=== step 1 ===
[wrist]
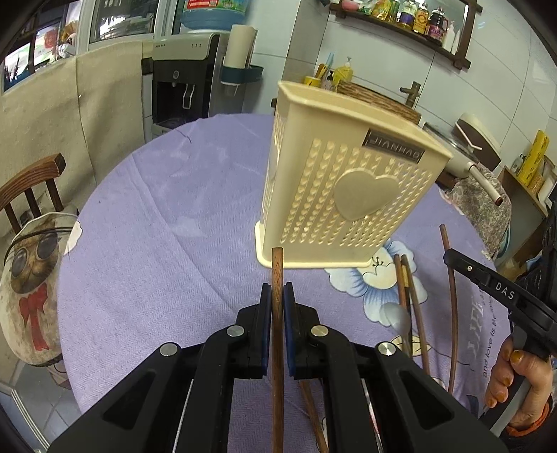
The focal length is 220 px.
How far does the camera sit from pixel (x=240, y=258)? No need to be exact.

8 in

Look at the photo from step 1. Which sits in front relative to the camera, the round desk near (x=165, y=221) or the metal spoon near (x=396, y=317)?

The metal spoon

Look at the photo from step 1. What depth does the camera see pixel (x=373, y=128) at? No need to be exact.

4 in

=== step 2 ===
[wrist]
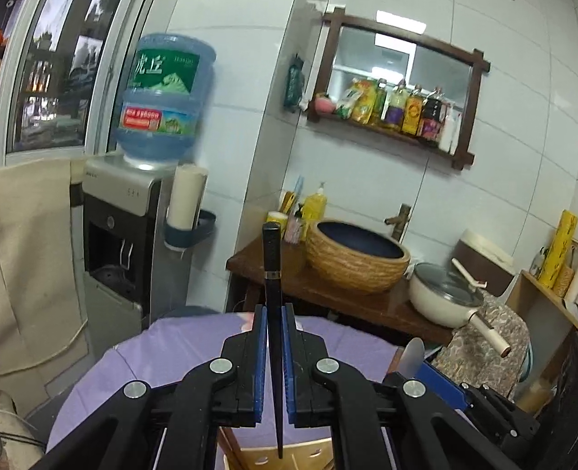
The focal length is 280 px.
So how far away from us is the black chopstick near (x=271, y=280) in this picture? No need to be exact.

4 in

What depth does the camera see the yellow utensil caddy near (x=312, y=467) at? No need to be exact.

9 in

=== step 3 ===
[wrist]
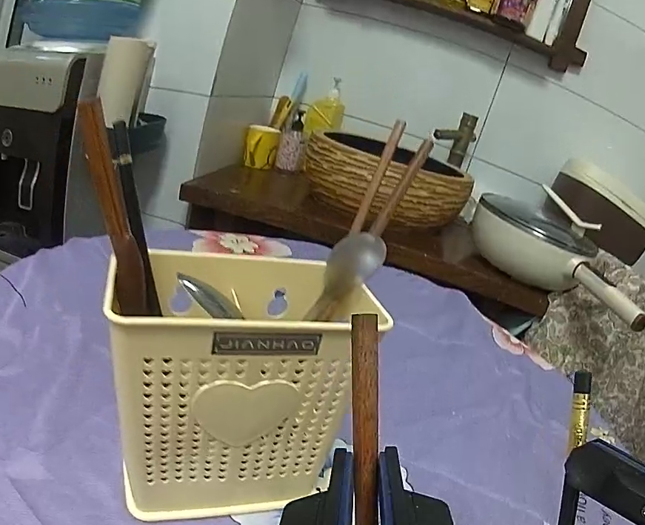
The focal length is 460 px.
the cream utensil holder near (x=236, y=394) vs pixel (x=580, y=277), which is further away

Pixel (x=580, y=277)

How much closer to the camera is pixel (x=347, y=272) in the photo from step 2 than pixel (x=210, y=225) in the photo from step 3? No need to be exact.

6 in

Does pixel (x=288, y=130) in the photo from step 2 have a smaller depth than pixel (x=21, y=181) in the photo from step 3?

No

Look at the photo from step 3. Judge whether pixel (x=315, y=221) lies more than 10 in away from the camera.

Yes

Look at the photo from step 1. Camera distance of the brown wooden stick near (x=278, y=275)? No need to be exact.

5 in

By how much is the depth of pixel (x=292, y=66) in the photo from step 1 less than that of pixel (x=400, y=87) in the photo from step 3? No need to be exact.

17 in

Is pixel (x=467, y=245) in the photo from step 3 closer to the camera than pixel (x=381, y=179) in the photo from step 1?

No

